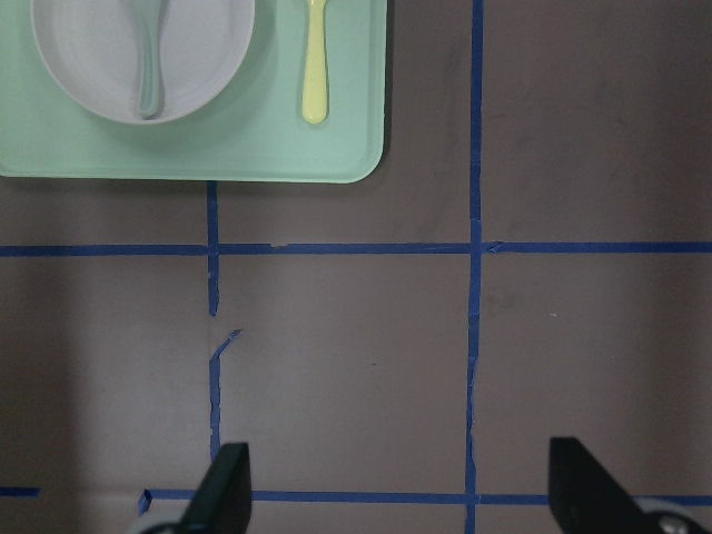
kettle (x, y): Kettle not found
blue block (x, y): Not in frame
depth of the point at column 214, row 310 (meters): 0.483
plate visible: Yes
